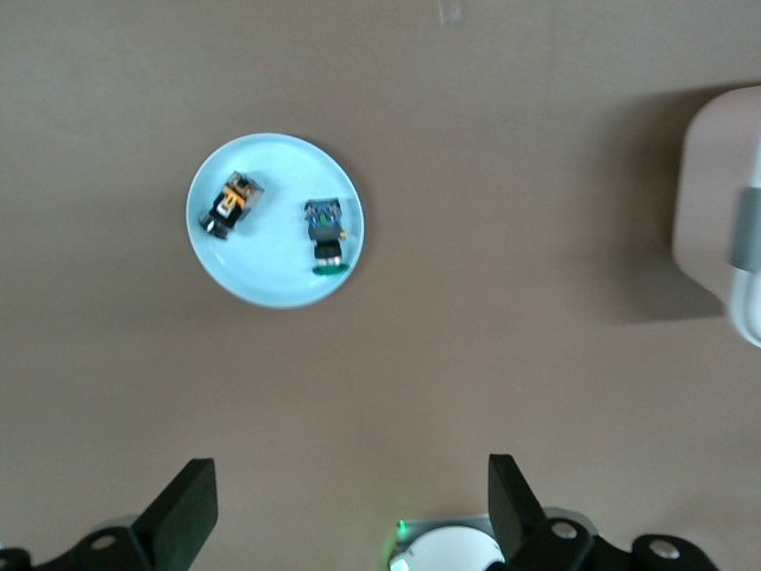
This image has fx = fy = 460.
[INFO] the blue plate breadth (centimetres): 18.6
